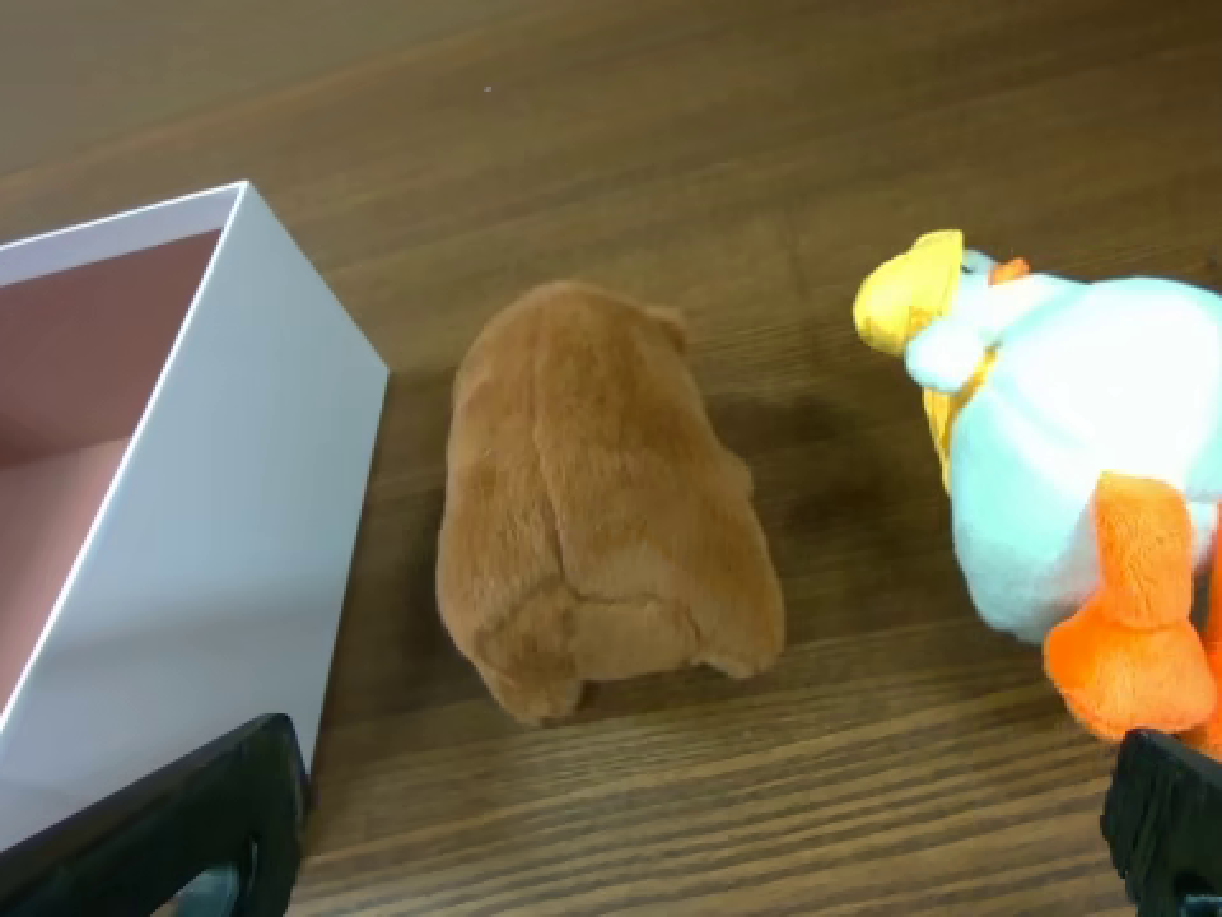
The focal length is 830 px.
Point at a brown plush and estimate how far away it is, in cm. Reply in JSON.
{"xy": [607, 576], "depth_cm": 17.7}
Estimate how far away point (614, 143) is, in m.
0.408
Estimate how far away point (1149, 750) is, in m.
0.087
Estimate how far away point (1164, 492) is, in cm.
15.3
